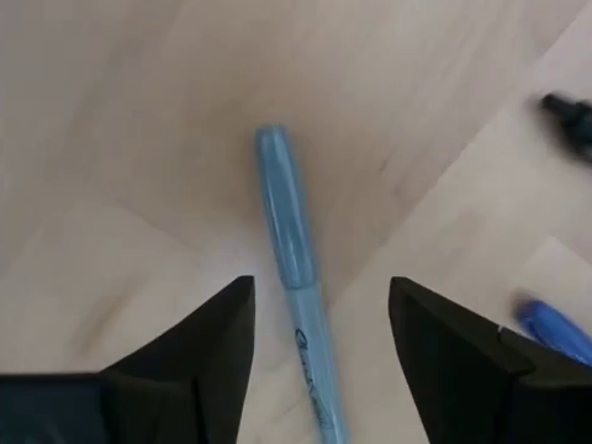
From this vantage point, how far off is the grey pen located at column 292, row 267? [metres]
Depth: 0.14 metres.
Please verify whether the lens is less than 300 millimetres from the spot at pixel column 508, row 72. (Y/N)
Y
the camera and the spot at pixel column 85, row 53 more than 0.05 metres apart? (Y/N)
Y
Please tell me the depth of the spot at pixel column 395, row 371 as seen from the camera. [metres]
Depth: 0.18 metres.
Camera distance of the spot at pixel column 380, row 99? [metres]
The spot at pixel column 380, row 99 sits about 0.14 metres away.
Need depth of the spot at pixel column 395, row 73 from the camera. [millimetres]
Its depth is about 135 millimetres.
